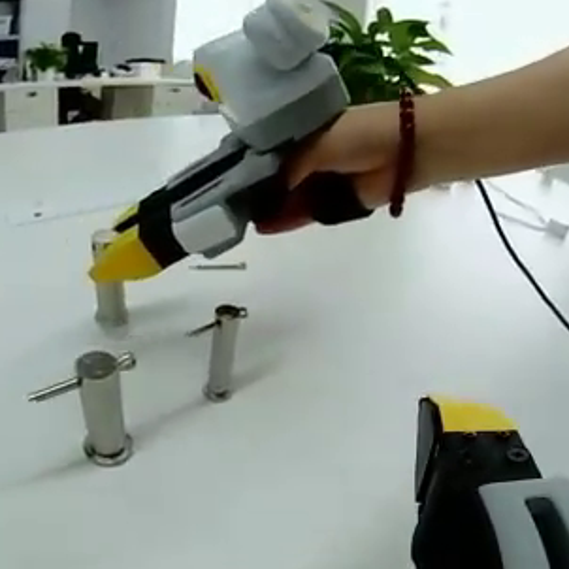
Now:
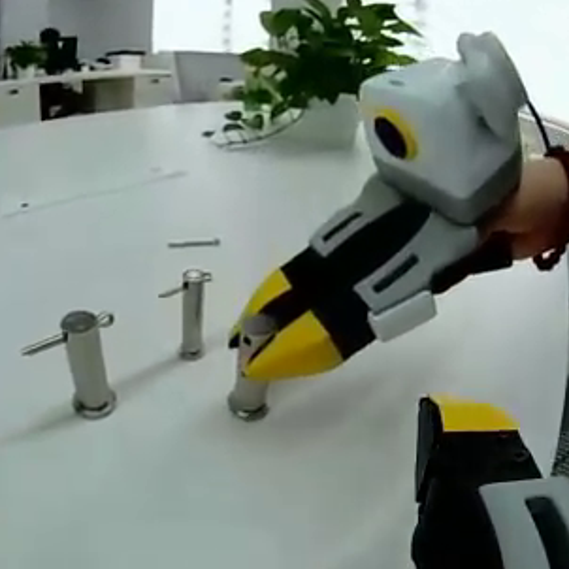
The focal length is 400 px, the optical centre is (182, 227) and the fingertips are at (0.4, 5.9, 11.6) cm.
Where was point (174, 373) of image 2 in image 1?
[198, 416]
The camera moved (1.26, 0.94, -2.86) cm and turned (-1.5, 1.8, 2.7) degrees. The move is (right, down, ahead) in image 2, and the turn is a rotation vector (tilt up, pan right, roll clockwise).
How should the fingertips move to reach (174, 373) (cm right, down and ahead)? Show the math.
Match in image 1: (198, 416)
Lens distortion: too large to triangulate
Depth ≈ 24.4 cm
Right of the camera ≈ -0.6 cm
Down from the camera ≈ 9.4 cm
Offset = (right, down, depth) − fingertips = (-0.6, 9.4, 24.4) − (0.4, 5.9, 11.6) = (-1.0, 3.5, 12.8) cm
Between the fingers? no
